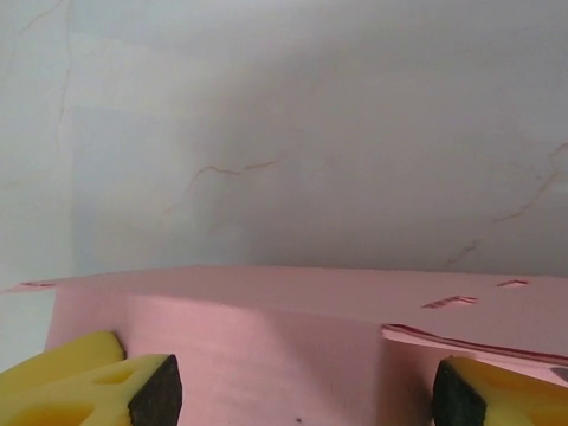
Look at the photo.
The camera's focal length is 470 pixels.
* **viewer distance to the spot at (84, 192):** 43.6 cm
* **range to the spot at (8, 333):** 60.2 cm
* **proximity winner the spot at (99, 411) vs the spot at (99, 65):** the spot at (99, 411)
